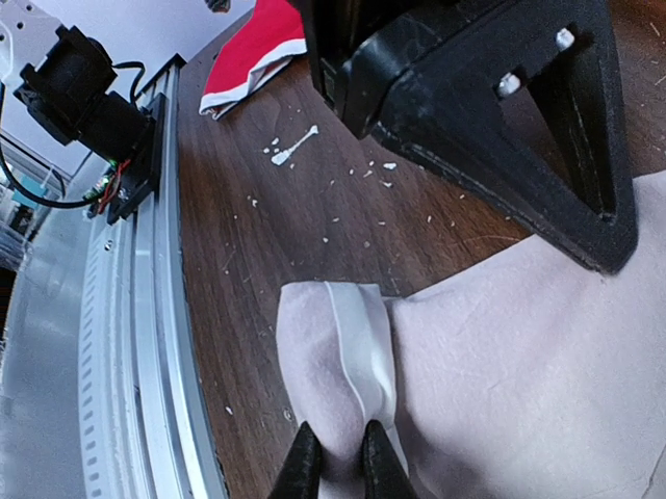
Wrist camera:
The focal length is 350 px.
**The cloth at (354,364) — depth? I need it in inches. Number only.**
3.6

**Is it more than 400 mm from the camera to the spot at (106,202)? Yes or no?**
No.

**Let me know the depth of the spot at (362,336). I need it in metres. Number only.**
0.096

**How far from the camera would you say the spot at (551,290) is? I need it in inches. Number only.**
3.5

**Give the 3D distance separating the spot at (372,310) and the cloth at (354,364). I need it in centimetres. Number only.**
1.8

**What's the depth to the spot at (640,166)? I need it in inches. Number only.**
3.6

